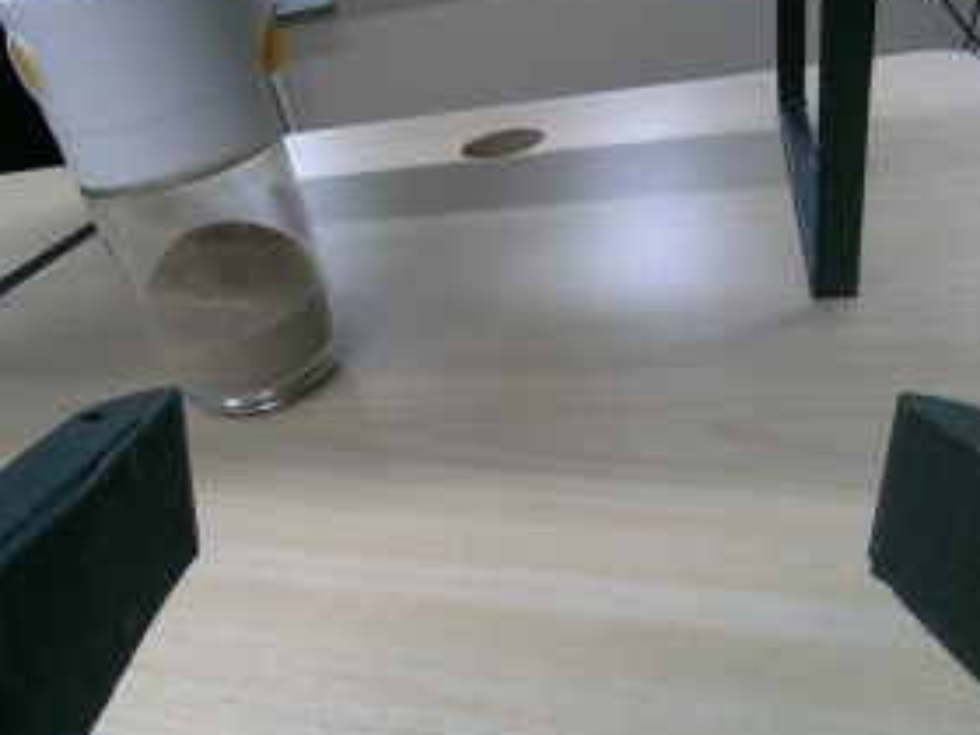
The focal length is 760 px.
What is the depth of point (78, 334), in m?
0.421
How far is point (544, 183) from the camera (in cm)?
48.1
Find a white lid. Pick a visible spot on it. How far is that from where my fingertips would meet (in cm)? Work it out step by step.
Where the fingertips would meet: at (518, 411), depth ~ 11.2 cm
White lid: at (134, 40), depth ~ 23.6 cm
Ahead = object depth - fingertip depth = 23.6 - 11.2 = 12.4 cm
Right of the fingertips ~ -11.0 cm
Down from the fingertips ~ -10.9 cm
Straight-line distance = sqrt(ahead**2 + right**2 + down**2) = sqrt(12.4**2 + (-11.0)**2 + (-10.9)**2) = 19.8 cm
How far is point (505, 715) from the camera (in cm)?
18.3
